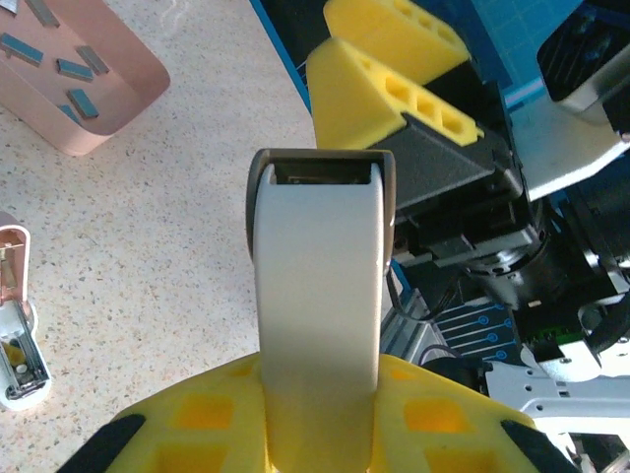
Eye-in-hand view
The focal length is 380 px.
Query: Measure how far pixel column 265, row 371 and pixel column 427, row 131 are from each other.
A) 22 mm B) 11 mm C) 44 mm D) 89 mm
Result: D
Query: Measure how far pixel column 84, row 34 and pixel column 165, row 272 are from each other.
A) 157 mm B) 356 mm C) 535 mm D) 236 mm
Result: D
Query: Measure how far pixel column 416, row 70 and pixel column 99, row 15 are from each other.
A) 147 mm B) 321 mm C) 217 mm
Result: B
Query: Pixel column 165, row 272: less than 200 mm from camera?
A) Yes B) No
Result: B
